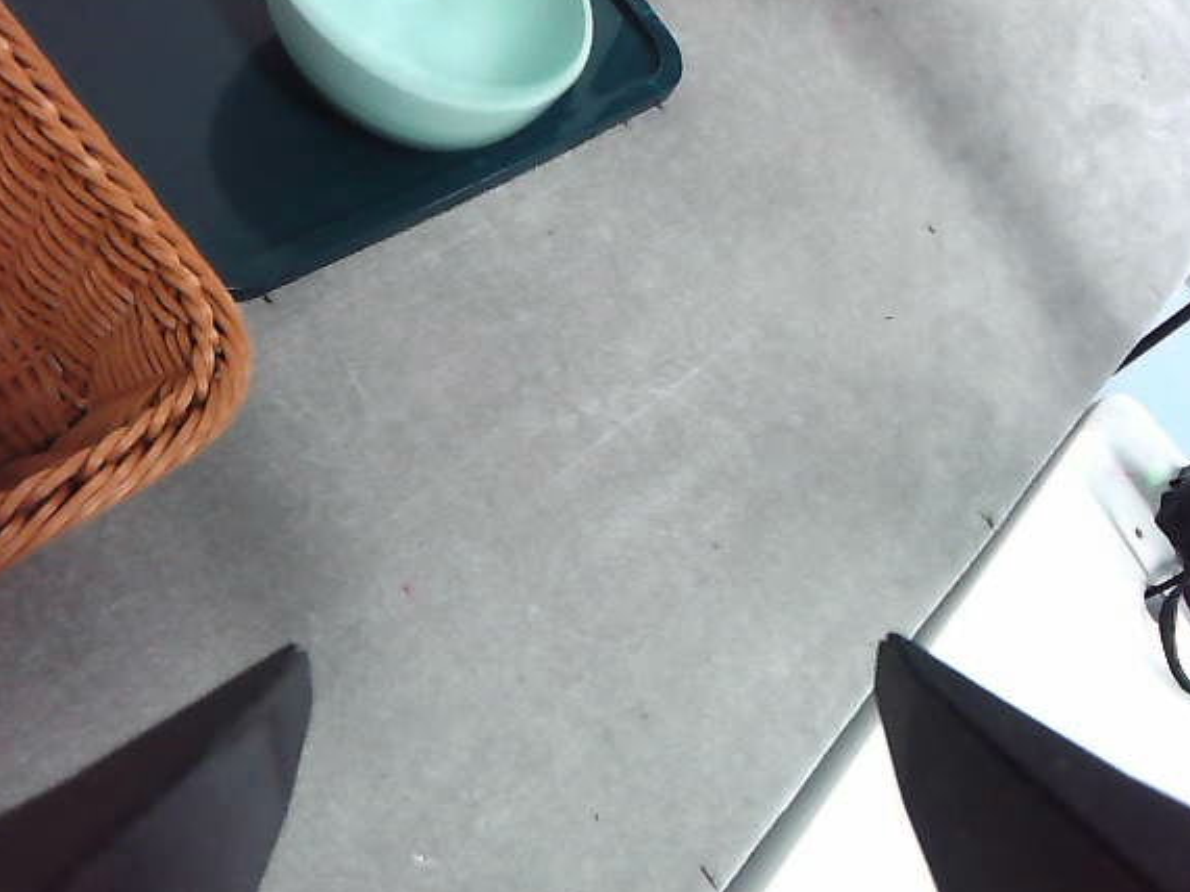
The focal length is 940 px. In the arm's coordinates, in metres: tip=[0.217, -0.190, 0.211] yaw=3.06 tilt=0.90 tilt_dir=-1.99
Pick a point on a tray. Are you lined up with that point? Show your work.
Tray: at (126, 63)
Spot straight below the gripper: (352, 816)
Gap right in the picture: about -0.108 m
Gap up in the picture: about 0.237 m
Picture right, in the arm's axes = (cos(yaw), sin(yaw)) = (cos(3.06), sin(3.06)) = (-0.997, 0.082)
Picture up, in the arm's axes = (-sin(yaw), cos(yaw)) = (-0.082, -0.997)
Move = gap right * picture right + gap up * picture up = -0.108 * (-0.997, 0.082) + 0.237 * (-0.082, -0.997) = (0.088, -0.245) m
Target = tip + move = (0.217, -0.190) + (0.088, -0.245) = (0.305, -0.435) m
Distance to move = sqrt(0.088^2 + (-0.245)^2) = 0.260 m
Lined up (within 0.02 m)? 0.260 >= 0.02, so no
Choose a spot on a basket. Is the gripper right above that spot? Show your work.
Basket: at (40, 336)
Spot straight below the gripper: (352, 816)
Gap right in the picture: about -0.109 m
Gap up in the picture: about 0.126 m
Picture right, in the arm's axes = (cos(yaw), sin(yaw)) = (cos(3.06), sin(3.06)) = (-0.997, 0.082)
Picture up, in the arm's axes = (-sin(yaw), cos(yaw)) = (-0.082, -0.997)
Move = gap right * picture right + gap up * picture up = -0.109 * (-0.997, 0.082) + 0.126 * (-0.082, -0.997) = (0.098, -0.135) m
Target = tip + move = (0.217, -0.190) + (0.098, -0.135) = (0.315, -0.325) m
Distance to move = sqrt(0.098^2 + (-0.135)^2) = 0.167 m
Lined up (within 0.02 m)? 0.167 >= 0.02, so no
